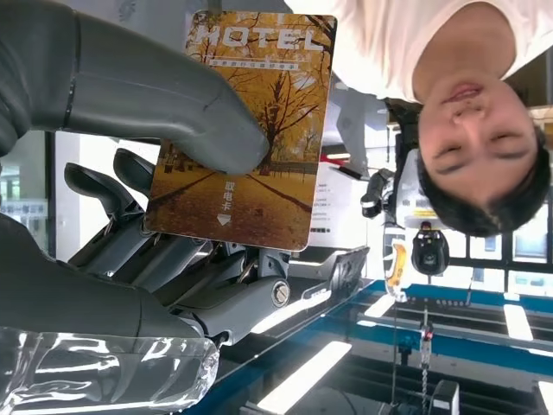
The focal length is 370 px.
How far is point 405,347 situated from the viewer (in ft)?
12.693

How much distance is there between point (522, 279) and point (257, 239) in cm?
544.3

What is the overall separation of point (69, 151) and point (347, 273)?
11.861ft

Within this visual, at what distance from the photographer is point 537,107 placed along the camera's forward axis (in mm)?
2007

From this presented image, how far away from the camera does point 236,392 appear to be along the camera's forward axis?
264.7 cm

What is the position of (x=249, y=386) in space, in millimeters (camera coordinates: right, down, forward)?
(-207, 1346, 2755)

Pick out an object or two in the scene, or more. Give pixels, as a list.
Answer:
- room key card (291,130)

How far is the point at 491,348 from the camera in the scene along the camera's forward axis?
3.484m

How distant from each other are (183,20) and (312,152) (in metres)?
1.540

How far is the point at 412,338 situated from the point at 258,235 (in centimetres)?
420.3

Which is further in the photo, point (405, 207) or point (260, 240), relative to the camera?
point (405, 207)

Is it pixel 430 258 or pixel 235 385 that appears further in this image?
pixel 235 385

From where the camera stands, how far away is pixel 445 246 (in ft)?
6.049

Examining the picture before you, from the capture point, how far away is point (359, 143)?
3.361m

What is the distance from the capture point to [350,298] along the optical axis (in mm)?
5019

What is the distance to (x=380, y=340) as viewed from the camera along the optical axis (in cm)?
399.5

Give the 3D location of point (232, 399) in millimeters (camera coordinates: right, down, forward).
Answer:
(-316, 1356, 2578)
